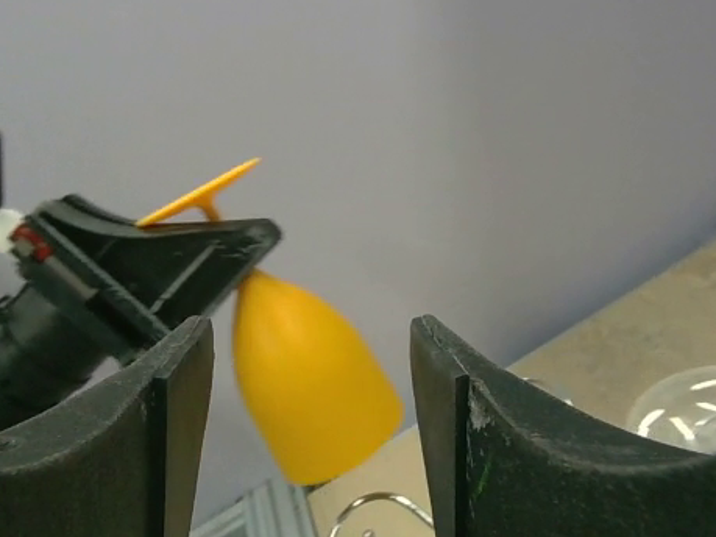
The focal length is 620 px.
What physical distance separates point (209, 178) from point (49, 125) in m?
0.17

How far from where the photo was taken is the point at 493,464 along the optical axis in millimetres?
82

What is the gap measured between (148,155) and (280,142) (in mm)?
139

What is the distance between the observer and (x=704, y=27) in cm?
72.0

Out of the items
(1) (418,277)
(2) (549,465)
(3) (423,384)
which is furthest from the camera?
(1) (418,277)

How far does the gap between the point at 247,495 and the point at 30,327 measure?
62.3cm

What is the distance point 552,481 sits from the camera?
0.06 meters

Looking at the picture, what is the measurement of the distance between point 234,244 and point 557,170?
538 millimetres

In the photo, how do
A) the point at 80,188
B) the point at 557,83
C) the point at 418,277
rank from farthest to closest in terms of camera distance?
the point at 418,277 → the point at 557,83 → the point at 80,188

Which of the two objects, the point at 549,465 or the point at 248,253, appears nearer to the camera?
the point at 549,465

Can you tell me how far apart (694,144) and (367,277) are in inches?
17.52

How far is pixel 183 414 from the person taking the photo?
11.1 cm

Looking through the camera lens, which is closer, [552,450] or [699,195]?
[552,450]

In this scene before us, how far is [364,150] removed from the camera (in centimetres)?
68.1

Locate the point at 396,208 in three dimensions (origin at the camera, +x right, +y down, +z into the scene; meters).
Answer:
(0.044, -0.070, 0.722)

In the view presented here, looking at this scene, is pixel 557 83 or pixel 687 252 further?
pixel 687 252

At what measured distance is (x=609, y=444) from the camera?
7.3cm

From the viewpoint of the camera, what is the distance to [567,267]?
2.695ft

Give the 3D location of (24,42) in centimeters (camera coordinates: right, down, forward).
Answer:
(-32.0, -21.6, 55.9)

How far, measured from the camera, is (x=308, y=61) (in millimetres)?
625

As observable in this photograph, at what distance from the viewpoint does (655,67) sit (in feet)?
2.39

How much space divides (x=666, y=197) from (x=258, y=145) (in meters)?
0.53

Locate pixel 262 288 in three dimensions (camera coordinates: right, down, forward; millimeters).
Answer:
(-52, 11, 333)
